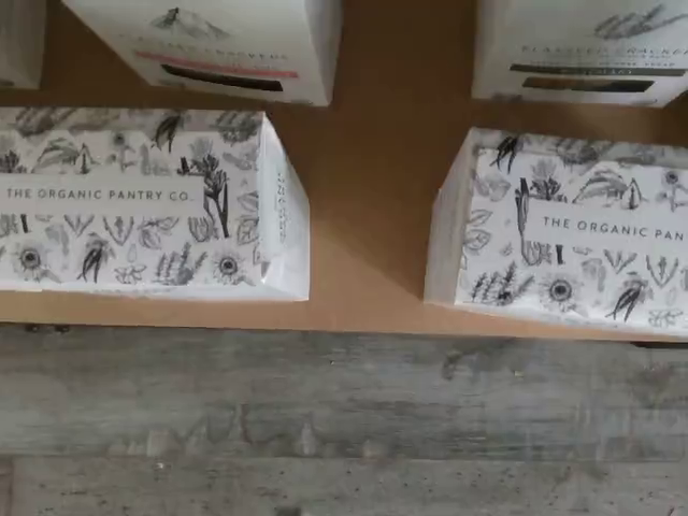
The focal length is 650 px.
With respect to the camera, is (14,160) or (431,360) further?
(431,360)

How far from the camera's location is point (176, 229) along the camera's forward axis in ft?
0.751

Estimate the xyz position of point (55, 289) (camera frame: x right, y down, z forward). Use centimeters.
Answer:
(-11.1, 0.7, 24.3)

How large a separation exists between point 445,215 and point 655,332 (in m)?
0.101

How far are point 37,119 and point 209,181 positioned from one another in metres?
0.068

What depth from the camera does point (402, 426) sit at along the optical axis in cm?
47.3

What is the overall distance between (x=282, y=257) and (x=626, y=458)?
1.115ft

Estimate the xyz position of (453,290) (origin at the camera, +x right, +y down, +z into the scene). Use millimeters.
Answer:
(37, 8, 239)

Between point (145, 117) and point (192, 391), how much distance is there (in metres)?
0.287

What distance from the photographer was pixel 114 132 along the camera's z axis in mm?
230

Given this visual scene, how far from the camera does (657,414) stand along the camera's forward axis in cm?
47.1

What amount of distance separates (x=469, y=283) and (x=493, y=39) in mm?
170

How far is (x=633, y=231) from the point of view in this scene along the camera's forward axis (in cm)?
22.3

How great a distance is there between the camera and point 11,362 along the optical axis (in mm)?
482

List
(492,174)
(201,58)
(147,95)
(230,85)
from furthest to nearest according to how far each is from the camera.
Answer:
(147,95)
(230,85)
(201,58)
(492,174)

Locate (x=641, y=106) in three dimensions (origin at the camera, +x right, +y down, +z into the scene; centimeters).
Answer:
(18.2, -10.3, 41.2)

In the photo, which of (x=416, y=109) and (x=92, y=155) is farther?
(x=416, y=109)

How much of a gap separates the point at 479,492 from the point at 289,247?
280mm

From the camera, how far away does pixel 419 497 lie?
1.532 ft

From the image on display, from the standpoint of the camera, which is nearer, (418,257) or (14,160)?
(14,160)

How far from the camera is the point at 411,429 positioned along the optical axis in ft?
1.549

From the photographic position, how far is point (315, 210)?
0.412m

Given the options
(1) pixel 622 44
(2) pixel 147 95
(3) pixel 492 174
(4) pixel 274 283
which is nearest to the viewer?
(3) pixel 492 174
